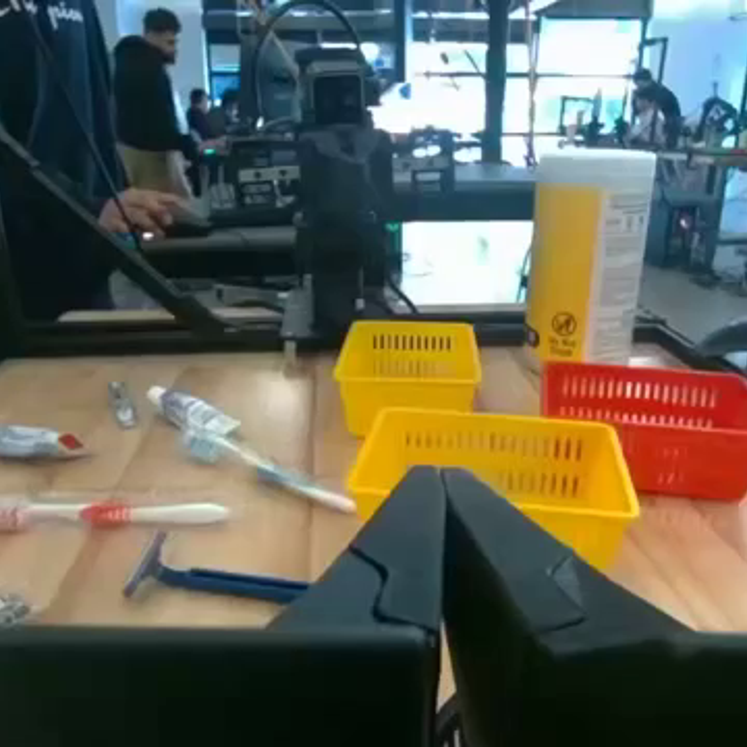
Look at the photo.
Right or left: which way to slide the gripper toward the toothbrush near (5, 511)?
left
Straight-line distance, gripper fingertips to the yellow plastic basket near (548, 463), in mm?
339 millimetres
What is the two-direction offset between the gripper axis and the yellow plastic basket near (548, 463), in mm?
94 millimetres to the right and 148 millimetres down
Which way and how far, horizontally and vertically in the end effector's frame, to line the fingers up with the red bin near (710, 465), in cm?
20.2 centimetres to the right and 15.2 centimetres down
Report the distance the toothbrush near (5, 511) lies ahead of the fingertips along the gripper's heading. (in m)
0.273 metres
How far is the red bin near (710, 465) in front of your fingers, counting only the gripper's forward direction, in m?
0.295 metres
